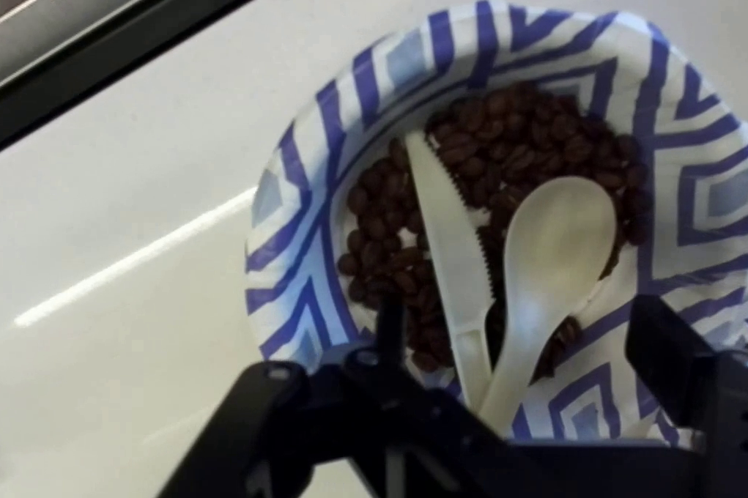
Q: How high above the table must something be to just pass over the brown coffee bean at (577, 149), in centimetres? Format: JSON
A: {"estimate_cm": 1.6}
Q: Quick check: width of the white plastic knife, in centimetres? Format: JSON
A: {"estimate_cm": 1.6}
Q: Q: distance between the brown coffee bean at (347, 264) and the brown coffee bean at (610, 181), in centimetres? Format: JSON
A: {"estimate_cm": 8.9}
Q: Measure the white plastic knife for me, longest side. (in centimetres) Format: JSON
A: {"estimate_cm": 7.8}
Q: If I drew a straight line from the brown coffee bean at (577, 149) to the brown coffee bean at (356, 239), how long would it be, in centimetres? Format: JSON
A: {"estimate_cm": 7.5}
